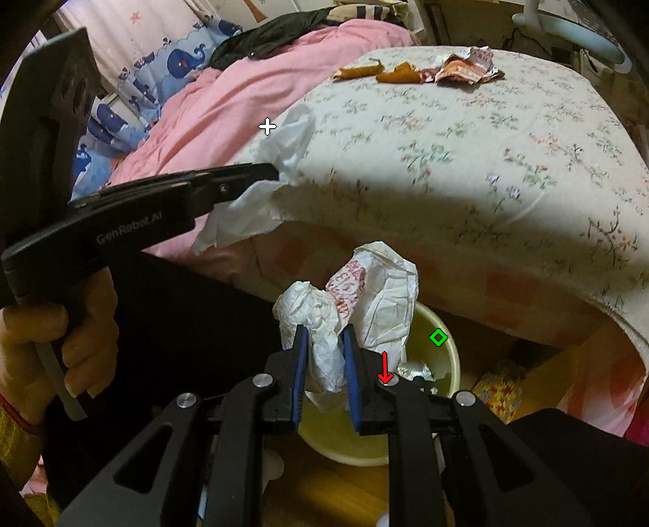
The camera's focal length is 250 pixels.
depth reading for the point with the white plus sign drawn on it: 12.3 inches.
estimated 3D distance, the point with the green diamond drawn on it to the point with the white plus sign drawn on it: 14.4 inches.
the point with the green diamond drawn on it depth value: 10.6 inches.
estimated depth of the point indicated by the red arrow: 2.9 inches.
